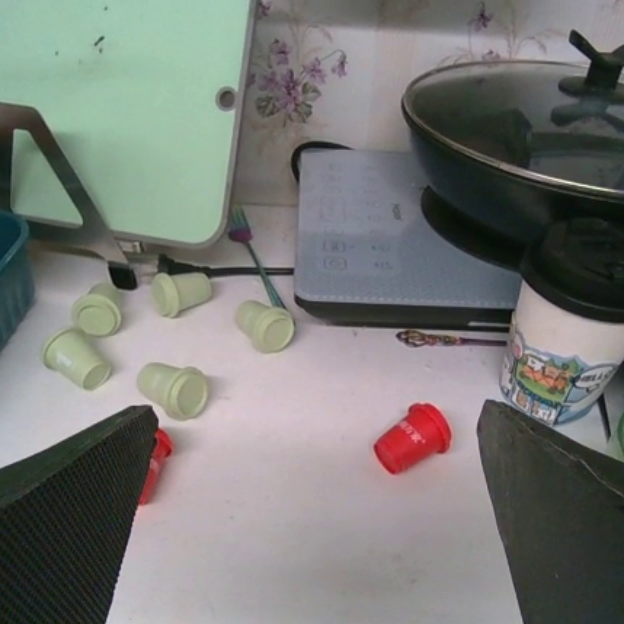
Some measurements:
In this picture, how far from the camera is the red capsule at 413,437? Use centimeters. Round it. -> 35cm.
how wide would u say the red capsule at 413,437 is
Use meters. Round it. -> 0.03m.
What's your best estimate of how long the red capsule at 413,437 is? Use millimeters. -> 49mm.
